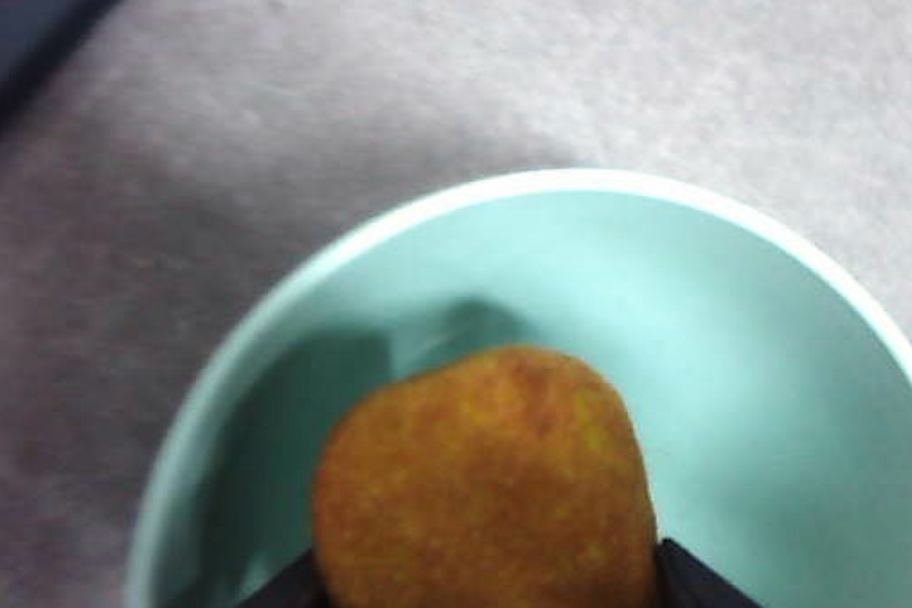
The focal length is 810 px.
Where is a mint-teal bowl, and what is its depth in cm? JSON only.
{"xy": [804, 459], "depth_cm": 14.5}
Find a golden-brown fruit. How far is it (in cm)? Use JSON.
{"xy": [486, 522], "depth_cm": 10.3}
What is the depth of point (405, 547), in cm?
10.3
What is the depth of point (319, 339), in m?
0.14
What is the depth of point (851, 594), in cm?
13.7
